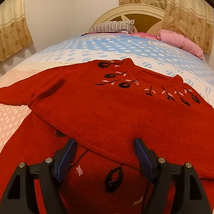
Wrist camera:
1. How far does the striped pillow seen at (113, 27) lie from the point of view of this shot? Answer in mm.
approx. 1053 millimeters
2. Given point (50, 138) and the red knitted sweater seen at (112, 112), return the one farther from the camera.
the red knitted sweater seen at (112, 112)
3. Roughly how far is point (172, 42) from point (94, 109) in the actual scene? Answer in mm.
approx. 1089 millimeters
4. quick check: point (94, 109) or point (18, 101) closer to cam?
point (94, 109)
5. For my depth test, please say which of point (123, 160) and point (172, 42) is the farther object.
point (172, 42)
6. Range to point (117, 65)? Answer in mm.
approx. 240 millimeters
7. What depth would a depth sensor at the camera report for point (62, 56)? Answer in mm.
approx. 361 millimeters
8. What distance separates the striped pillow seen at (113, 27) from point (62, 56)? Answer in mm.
approx. 1140 millimeters
